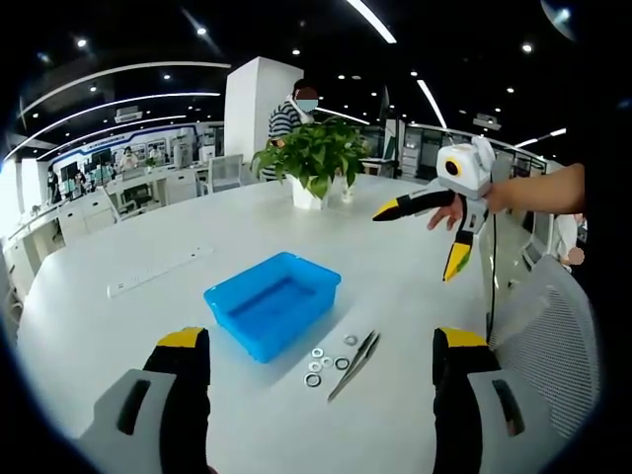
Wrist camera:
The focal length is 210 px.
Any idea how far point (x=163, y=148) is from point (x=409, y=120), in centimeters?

My estimate is 684cm.

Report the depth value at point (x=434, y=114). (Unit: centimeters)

It's about 437cm away.

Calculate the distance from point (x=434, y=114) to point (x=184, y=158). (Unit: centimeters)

The distance is about 595cm.

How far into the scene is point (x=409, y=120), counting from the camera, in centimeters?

487cm.

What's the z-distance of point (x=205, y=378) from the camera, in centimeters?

Roughly 7cm from the viewpoint.

